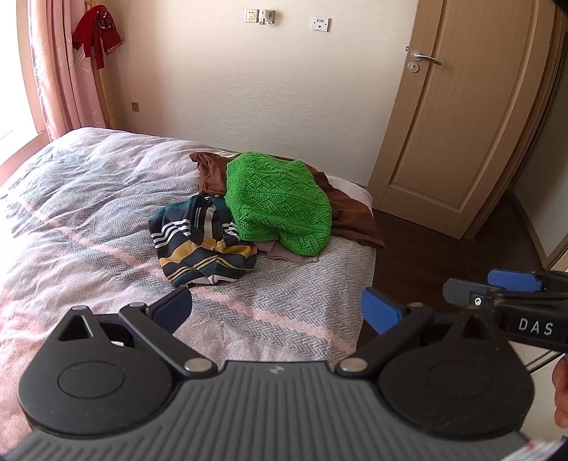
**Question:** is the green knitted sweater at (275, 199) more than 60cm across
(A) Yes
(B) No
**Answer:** B

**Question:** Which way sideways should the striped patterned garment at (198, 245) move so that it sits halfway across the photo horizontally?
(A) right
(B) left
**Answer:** A

